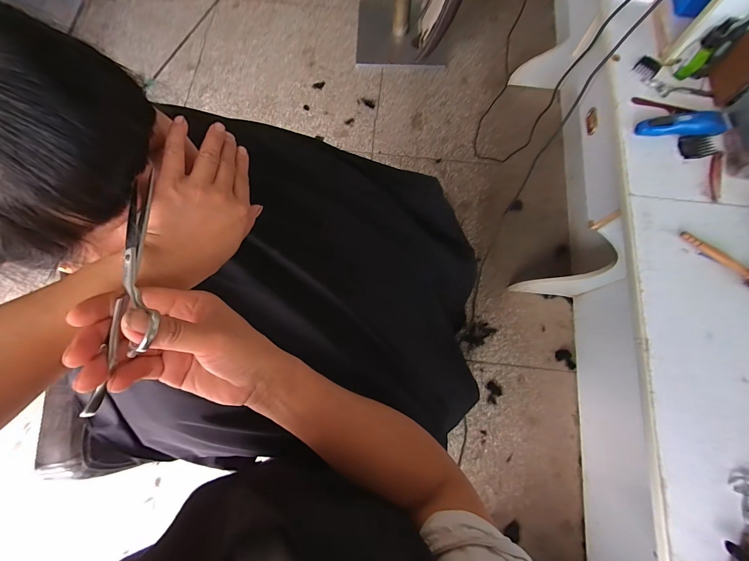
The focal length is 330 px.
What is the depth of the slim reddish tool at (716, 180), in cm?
65.8
